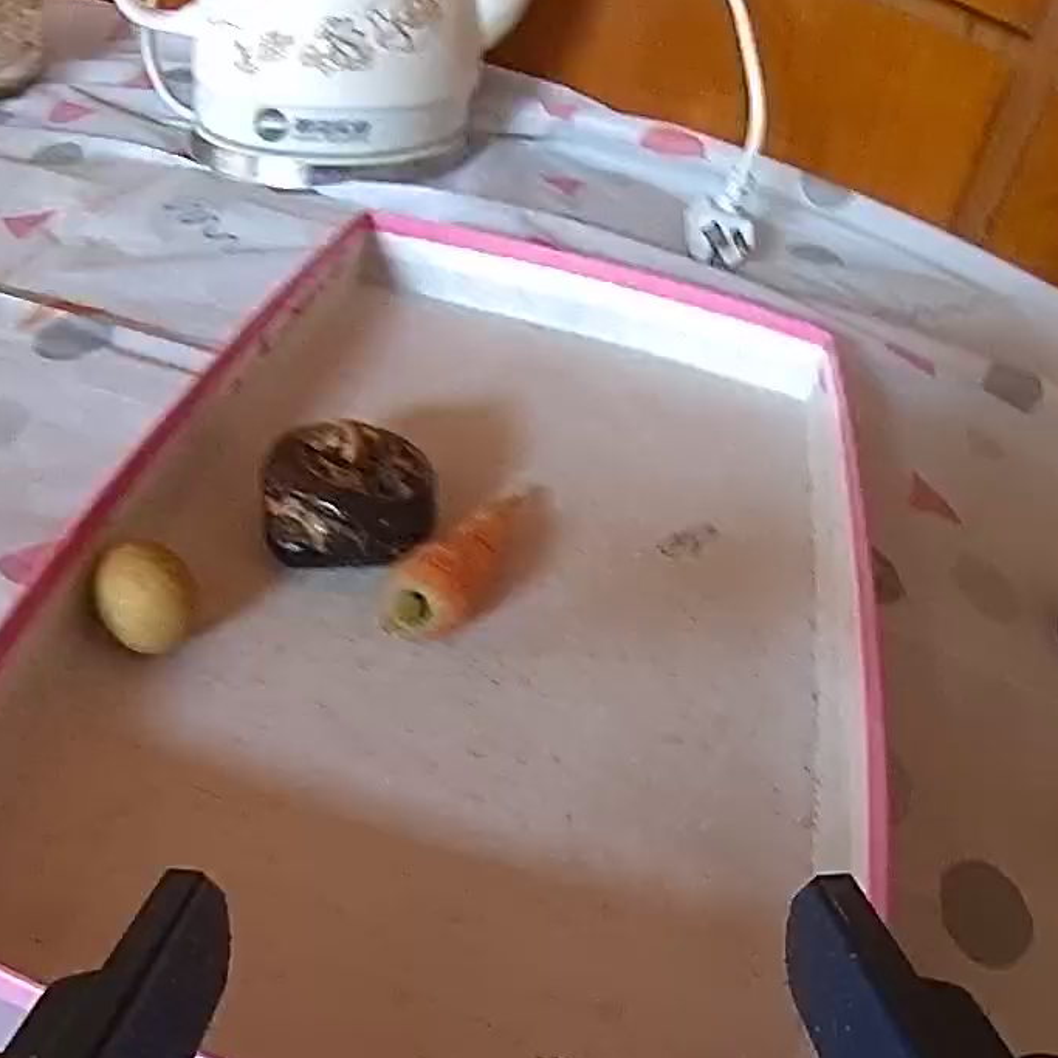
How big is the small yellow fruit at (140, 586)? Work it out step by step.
Actual size ≈ 2.5 cm
Opposite edges: (140, 542), (140, 656)
Apparent size = 656 − 542 = 114 px
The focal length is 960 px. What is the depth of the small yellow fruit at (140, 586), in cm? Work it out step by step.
Depth = focal length × actual size / apparent size = 960 × 2.5 / 114 = 21.1 cm
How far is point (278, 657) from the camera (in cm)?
22.2
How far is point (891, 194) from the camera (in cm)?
47.6
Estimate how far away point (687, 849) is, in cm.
20.6
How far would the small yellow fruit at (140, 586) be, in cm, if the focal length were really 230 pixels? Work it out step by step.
Depth = focal length × actual size / apparent size = 230 × 2.5 / 114 = 5.0 cm
